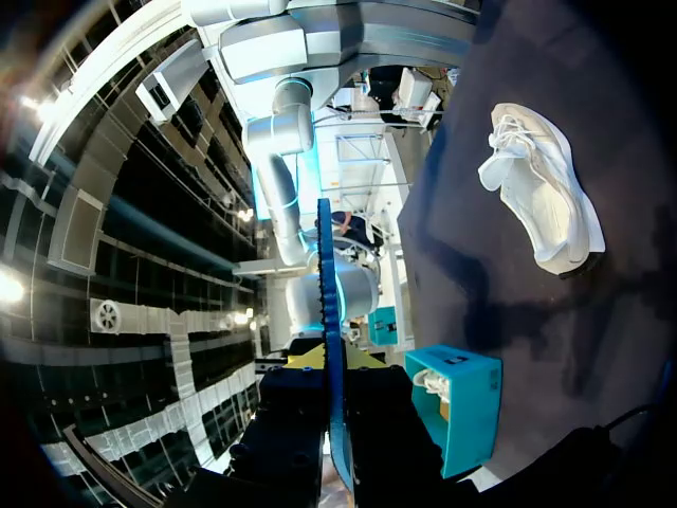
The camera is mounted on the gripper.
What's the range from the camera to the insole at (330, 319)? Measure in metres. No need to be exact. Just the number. 0.1
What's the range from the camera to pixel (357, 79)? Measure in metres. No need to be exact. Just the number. 2.1
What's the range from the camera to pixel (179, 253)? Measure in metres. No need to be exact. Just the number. 3.9
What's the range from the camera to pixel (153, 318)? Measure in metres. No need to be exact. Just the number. 2.9
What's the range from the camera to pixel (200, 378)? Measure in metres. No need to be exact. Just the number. 3.9
